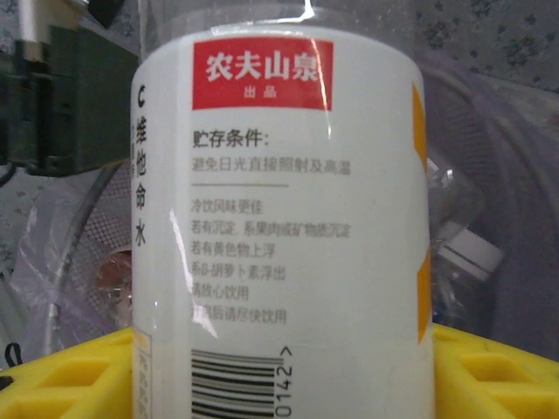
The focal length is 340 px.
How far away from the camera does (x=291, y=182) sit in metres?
0.055

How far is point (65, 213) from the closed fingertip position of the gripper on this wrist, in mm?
198

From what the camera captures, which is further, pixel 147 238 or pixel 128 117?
pixel 128 117

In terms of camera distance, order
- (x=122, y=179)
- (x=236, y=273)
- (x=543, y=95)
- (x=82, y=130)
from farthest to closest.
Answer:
(x=543, y=95) > (x=122, y=179) > (x=82, y=130) > (x=236, y=273)

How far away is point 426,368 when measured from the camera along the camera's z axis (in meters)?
0.064

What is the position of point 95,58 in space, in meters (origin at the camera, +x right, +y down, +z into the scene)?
(-0.076, -0.062, 0.139)

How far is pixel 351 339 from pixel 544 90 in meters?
0.558

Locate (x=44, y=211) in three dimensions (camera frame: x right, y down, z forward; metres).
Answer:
(-0.159, 0.001, 0.227)

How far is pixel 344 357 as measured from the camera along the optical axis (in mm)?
54

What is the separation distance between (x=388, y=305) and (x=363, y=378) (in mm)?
12

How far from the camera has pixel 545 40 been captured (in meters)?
0.419

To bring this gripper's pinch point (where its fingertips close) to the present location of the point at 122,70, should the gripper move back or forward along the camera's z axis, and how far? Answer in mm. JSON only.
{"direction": "forward", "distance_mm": 48}

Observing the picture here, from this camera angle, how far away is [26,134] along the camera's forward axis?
0.147m

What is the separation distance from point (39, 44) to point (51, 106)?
4.2 centimetres

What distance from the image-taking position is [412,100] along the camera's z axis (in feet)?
0.213

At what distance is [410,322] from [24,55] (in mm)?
196

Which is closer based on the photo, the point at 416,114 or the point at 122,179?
the point at 416,114

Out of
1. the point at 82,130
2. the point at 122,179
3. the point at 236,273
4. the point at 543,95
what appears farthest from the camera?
the point at 543,95

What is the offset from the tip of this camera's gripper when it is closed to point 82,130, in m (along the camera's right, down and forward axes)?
(-0.084, -0.069, 0.049)

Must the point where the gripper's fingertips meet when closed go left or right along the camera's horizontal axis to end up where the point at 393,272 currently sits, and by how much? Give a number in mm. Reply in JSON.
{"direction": "right", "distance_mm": 18}

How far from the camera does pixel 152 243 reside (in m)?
0.061

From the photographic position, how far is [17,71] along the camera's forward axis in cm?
15.6

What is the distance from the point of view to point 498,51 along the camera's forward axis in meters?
0.468

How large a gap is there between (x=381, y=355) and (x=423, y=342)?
12 mm

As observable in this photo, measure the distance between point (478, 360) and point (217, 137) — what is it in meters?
0.069

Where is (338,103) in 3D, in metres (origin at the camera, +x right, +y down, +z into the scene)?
(0.010, -0.018, 0.057)

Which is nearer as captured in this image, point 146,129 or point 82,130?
point 146,129
